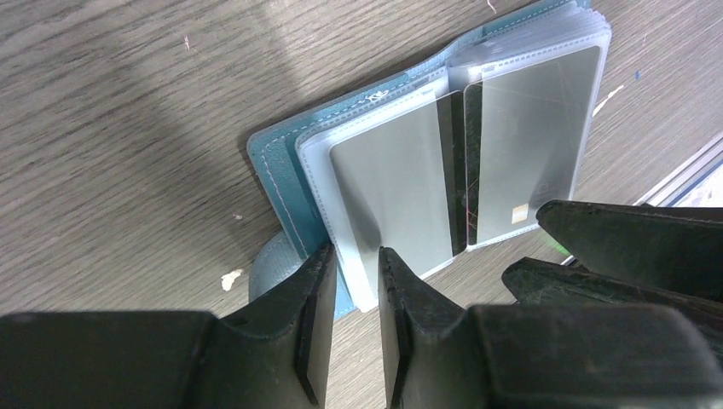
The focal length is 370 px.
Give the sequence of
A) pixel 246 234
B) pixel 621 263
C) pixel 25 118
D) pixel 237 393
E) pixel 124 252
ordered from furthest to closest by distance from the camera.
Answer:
pixel 621 263 > pixel 246 234 > pixel 124 252 > pixel 25 118 > pixel 237 393

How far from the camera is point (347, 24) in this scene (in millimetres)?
113

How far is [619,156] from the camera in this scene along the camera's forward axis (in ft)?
0.889

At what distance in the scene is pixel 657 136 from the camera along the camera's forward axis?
0.293 m

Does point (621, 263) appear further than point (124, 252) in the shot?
Yes

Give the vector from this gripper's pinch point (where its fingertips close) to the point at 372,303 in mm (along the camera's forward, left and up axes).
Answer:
(22, -7, -27)

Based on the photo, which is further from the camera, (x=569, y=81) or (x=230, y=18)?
(x=569, y=81)

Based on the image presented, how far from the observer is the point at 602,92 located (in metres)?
0.213

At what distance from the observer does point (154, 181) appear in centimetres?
10.5

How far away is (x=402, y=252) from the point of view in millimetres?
162

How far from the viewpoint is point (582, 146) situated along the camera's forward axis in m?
0.168

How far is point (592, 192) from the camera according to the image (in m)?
0.279

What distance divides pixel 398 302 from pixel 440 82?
8.0cm

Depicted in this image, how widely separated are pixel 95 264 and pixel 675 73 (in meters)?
0.348

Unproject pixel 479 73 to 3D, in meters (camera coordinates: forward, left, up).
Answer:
(0.127, -0.041, 0.046)

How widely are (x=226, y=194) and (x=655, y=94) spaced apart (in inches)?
11.41

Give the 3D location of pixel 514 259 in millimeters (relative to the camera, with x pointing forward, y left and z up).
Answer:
(261, -109, -37)

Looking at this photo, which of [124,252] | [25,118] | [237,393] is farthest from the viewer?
[124,252]

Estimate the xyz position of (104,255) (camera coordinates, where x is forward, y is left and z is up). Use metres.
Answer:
(0.108, 0.076, -0.014)

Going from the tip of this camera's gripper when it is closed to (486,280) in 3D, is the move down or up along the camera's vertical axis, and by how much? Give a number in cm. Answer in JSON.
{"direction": "down", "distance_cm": 3.3}

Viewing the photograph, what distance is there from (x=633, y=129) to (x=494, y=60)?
0.654 feet

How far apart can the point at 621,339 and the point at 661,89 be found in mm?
303

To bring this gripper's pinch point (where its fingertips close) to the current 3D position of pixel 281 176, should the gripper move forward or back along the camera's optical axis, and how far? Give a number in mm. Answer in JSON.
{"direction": "back", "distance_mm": 26}

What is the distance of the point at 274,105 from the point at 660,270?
169 mm

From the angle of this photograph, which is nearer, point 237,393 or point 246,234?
point 237,393

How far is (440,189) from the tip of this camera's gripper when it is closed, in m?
0.043

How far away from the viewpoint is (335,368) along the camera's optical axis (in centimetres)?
20.7
